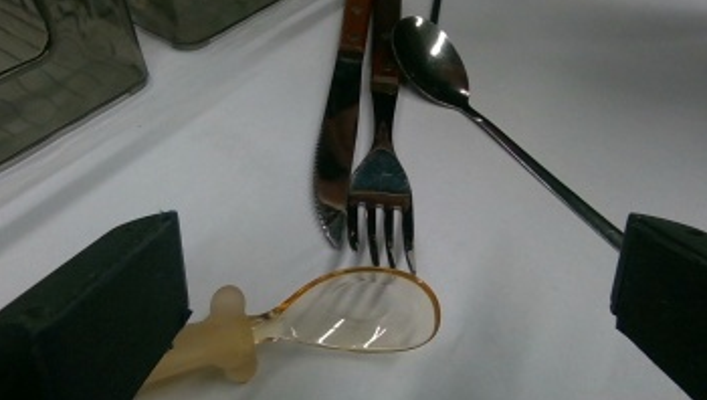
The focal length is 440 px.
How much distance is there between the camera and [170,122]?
18.3cm

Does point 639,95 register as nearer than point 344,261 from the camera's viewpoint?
No

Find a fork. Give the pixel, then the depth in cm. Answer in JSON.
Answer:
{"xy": [382, 172], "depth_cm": 17.0}

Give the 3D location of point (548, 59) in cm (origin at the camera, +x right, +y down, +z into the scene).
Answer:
(10.8, -7.8, 24.0)

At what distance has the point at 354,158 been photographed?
17.6 cm

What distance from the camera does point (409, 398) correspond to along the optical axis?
12.2 cm

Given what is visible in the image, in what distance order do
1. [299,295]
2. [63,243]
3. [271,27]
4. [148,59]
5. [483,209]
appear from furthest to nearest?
1. [271,27]
2. [148,59]
3. [483,209]
4. [63,243]
5. [299,295]

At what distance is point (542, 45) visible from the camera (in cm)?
24.8

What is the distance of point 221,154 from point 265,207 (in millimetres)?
32

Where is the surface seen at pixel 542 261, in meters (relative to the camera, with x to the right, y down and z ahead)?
(0.067, 0.022, 0.155)

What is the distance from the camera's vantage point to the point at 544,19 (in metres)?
0.27

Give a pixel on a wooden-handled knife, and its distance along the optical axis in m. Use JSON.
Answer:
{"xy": [340, 108], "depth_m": 0.189}

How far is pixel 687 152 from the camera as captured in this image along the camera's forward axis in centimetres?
20.0

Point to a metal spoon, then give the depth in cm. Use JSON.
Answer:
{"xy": [495, 128], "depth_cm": 19.6}

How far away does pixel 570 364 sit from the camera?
132 millimetres

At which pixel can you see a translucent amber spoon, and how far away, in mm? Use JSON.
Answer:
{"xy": [356, 312], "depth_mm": 131}

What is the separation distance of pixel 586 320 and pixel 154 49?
0.715ft

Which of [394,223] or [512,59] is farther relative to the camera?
[512,59]

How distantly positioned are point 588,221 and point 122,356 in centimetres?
16.3

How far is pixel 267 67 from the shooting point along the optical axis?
0.21m

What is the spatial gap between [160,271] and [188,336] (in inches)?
1.77
